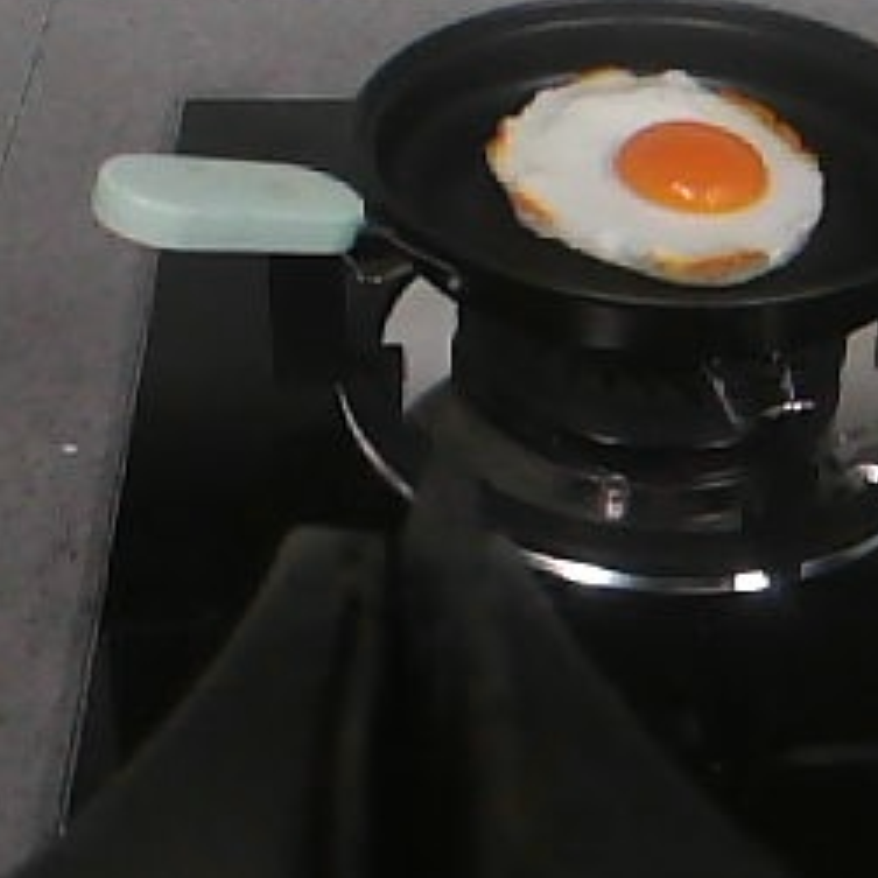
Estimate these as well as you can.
Question: Can you estimate how long the pale handle is?
Answer: I make the pale handle about 0.061 m.

Question: What is the distance between the pale handle at (176, 201) and the fried egg at (673, 180), measured point to point?
Answer: They're about 0.144 m apart.

